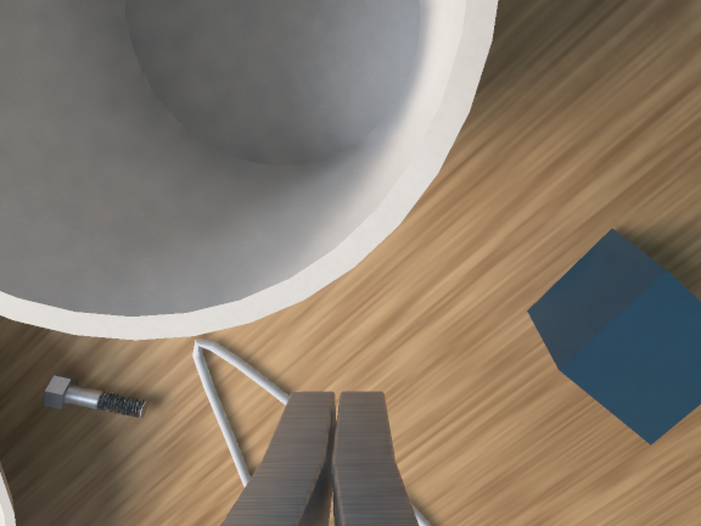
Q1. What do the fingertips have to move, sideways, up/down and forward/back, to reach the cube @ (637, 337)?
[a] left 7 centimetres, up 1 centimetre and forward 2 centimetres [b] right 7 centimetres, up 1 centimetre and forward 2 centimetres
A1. [b] right 7 centimetres, up 1 centimetre and forward 2 centimetres

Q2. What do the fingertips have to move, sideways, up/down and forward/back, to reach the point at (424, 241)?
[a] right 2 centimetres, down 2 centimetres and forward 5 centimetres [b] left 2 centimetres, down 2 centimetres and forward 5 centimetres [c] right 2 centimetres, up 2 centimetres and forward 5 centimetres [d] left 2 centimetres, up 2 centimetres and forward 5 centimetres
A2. [c] right 2 centimetres, up 2 centimetres and forward 5 centimetres

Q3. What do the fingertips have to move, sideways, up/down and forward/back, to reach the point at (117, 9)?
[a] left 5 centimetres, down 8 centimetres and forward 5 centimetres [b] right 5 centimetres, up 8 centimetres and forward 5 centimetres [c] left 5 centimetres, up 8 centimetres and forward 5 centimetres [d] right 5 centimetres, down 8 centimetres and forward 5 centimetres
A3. [c] left 5 centimetres, up 8 centimetres and forward 5 centimetres

